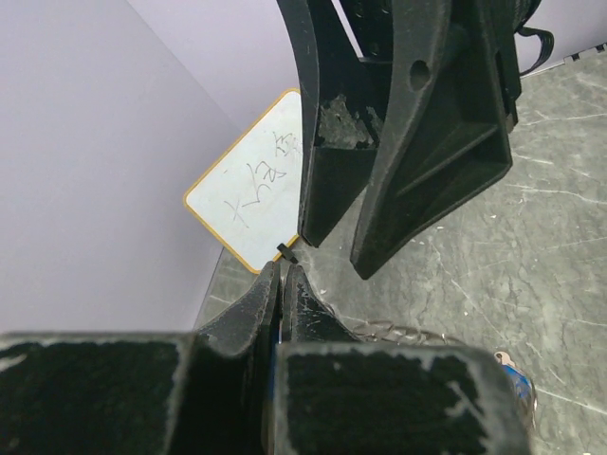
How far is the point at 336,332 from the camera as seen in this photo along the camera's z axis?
3.22 inches

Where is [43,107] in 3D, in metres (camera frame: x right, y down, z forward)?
(-0.376, -0.177, 0.532)

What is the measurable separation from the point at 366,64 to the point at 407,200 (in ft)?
0.233

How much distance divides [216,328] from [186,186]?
686mm

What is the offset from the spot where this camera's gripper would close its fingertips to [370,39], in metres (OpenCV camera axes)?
(0.029, -0.104, 0.015)

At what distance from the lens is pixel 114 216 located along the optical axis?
600 millimetres

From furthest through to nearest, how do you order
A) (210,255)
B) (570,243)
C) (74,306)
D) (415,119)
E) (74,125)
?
1. (210,255)
2. (74,125)
3. (74,306)
4. (570,243)
5. (415,119)

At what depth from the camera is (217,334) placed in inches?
3.17

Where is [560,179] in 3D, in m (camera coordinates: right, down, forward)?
(0.312, -0.061, 0.445)

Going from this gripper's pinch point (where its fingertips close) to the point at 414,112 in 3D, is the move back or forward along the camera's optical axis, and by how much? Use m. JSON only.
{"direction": "back", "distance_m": 0.024}

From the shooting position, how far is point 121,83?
0.641 meters

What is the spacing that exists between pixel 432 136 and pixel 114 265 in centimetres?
57.3

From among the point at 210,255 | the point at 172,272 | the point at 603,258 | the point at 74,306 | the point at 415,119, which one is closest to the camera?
the point at 415,119

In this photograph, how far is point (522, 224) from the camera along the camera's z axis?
439mm

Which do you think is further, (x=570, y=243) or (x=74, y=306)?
(x=74, y=306)

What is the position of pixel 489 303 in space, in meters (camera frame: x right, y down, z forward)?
(0.206, 0.081, 0.407)

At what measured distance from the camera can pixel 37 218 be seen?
50.7 cm

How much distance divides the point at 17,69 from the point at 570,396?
756 mm

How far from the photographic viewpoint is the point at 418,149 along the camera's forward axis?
0.143 meters

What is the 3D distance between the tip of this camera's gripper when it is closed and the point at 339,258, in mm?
426

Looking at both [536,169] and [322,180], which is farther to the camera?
[536,169]

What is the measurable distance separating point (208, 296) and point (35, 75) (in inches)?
17.29

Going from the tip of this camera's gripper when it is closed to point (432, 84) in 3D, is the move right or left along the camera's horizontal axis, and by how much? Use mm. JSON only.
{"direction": "right", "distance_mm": 41}

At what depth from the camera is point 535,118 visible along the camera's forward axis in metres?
0.518

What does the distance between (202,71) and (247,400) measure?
805 mm

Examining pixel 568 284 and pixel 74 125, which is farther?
pixel 74 125

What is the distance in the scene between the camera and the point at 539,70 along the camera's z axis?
575 mm
